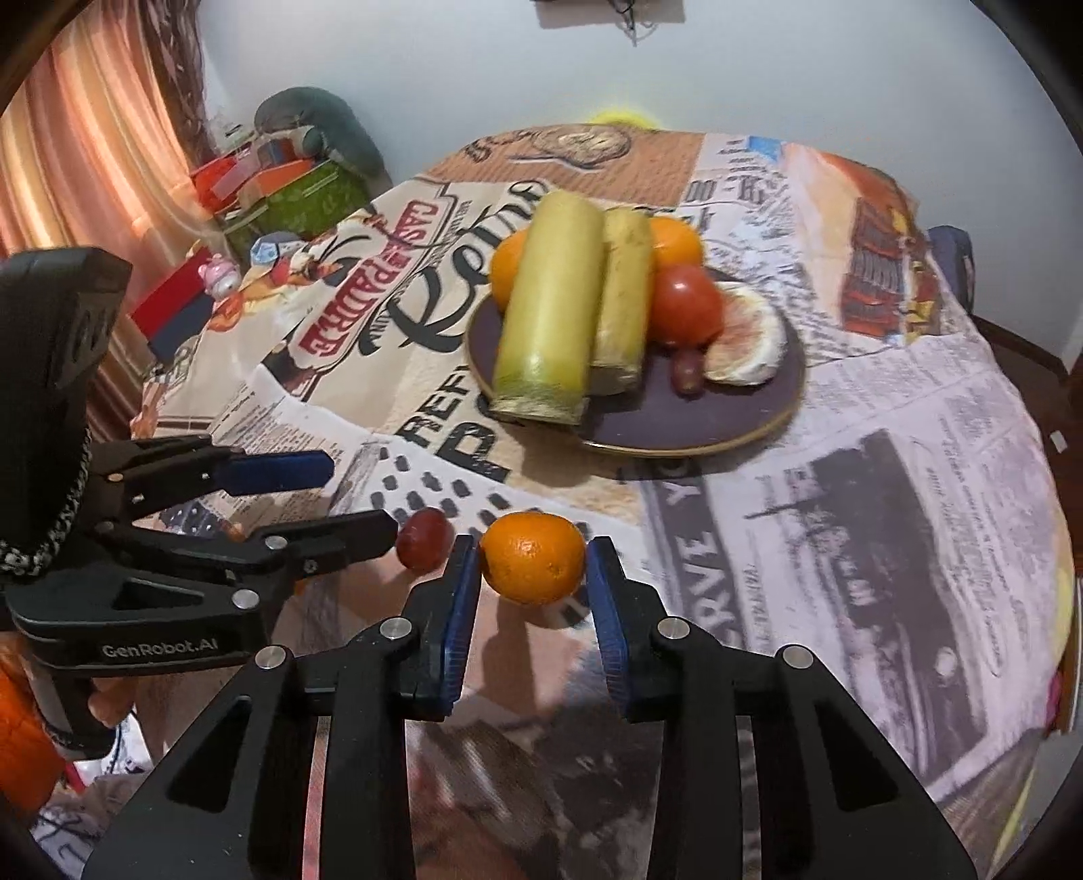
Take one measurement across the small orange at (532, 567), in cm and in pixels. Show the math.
Real size ~ 2.8 cm
Edges: (532, 512), (532, 604)
Apparent size = 604 - 512 = 92 px
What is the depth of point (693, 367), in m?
0.19
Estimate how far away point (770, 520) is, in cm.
15.5
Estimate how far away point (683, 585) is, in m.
0.14
